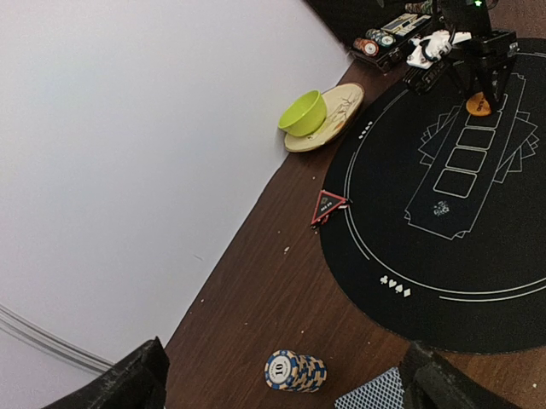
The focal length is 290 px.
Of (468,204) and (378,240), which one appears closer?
(468,204)

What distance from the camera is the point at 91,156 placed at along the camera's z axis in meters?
0.419

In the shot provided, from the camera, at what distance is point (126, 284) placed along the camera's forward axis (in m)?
0.478

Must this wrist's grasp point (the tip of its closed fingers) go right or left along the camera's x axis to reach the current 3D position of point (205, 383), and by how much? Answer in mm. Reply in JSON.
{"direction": "left", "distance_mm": 117}

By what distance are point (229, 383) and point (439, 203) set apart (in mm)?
354

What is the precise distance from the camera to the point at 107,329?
46.2cm

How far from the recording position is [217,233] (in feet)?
1.855

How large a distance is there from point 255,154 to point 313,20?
1.306 ft

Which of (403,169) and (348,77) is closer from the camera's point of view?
(403,169)

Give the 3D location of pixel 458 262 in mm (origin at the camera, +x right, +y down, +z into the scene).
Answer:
(166, 46, 231)

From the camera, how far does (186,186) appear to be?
0.521 metres

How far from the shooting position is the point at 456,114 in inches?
12.84

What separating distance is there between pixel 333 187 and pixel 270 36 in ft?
1.299

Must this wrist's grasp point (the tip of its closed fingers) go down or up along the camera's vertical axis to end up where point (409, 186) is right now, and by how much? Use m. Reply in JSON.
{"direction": "up", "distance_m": 0.086}

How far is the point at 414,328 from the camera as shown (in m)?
0.228

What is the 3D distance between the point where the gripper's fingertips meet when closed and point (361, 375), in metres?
0.192

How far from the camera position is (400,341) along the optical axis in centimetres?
23.2

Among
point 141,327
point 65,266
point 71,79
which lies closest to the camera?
point 71,79

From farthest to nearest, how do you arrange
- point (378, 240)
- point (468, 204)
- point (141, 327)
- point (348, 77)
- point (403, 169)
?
point (348, 77), point (141, 327), point (403, 169), point (378, 240), point (468, 204)

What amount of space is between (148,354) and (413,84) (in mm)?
325

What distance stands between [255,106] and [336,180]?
0.846ft

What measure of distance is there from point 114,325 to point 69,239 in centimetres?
19.0

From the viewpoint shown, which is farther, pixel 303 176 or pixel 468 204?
pixel 303 176

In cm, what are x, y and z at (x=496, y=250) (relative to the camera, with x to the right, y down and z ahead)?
(19.5, 3.4, 20.8)

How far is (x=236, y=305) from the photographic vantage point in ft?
1.444

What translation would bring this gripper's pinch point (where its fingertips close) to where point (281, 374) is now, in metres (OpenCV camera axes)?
(0.000, 0.097, 0.146)

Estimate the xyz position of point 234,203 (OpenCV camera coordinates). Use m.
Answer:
(-0.094, -0.020, 0.576)
